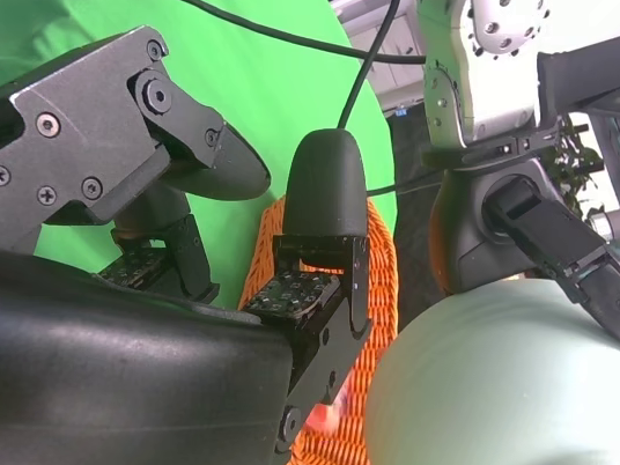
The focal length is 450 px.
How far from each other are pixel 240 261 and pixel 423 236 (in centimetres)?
76.7

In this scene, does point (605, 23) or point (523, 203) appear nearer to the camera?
point (523, 203)

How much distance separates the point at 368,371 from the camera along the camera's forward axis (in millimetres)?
465

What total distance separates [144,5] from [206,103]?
0.09 m

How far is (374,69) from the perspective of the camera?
2254 mm

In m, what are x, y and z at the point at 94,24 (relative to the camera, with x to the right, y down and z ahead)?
(-0.150, -0.144, 0.306)

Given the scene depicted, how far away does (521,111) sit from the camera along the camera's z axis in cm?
25.2

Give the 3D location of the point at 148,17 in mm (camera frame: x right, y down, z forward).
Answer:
(-130, -173, 358)

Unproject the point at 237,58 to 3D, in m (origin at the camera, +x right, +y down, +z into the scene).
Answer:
(-0.075, -0.181, 0.465)

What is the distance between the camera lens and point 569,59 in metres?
0.26

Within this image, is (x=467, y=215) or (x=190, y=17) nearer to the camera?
(x=467, y=215)

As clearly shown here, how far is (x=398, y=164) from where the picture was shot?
124.6cm

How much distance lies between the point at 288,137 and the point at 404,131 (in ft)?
2.81

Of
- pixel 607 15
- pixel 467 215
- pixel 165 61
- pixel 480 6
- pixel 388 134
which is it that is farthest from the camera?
pixel 607 15

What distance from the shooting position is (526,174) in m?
0.26

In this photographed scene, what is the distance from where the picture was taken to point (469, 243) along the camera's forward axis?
275 mm

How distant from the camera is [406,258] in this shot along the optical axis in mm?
1074

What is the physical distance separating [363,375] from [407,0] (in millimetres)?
2025

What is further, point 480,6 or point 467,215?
point 467,215

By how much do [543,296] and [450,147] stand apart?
99 mm

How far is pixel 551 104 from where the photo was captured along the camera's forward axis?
0.26m

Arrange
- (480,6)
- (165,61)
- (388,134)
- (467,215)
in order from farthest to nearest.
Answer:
(388,134)
(165,61)
(467,215)
(480,6)

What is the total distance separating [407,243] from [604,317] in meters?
0.88
